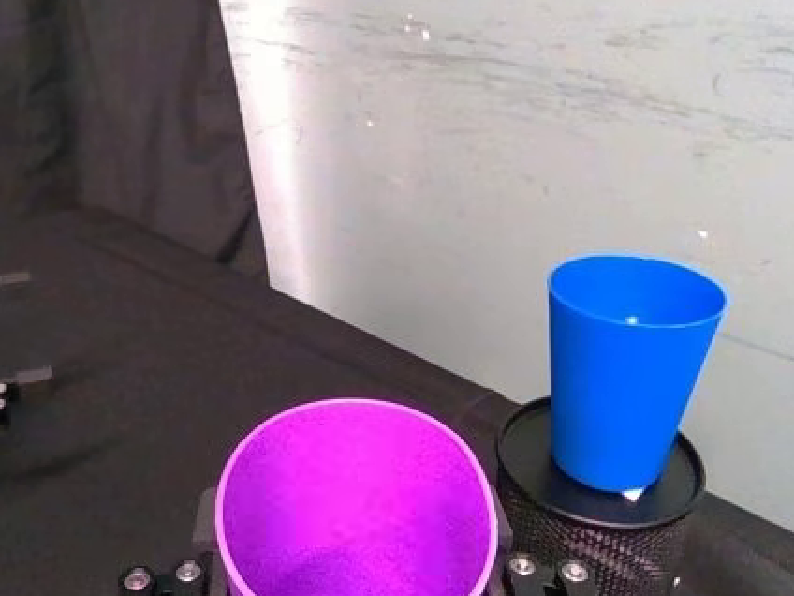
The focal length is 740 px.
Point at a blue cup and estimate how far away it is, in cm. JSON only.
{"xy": [635, 388], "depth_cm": 26.7}
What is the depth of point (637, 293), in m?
0.308
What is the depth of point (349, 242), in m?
1.011
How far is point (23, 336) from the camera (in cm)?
62.3
